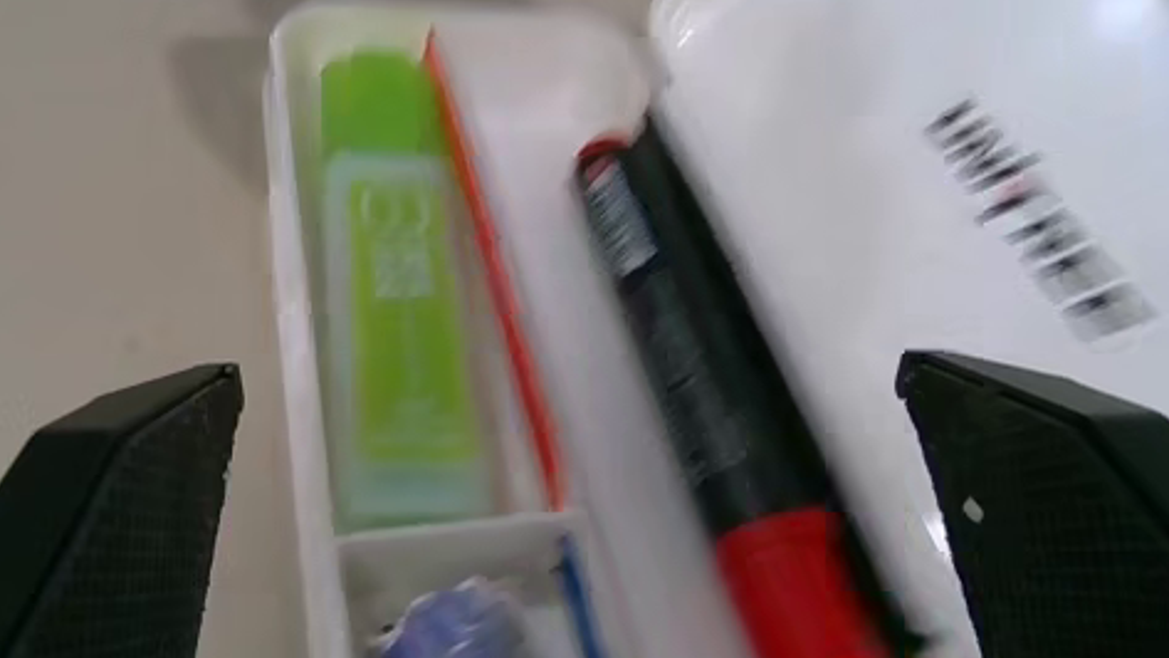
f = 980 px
the green highlighter located at [396, 350] width across (inches)	1.0
viewer distance to the marker located at [769, 523] (inches)	6.1
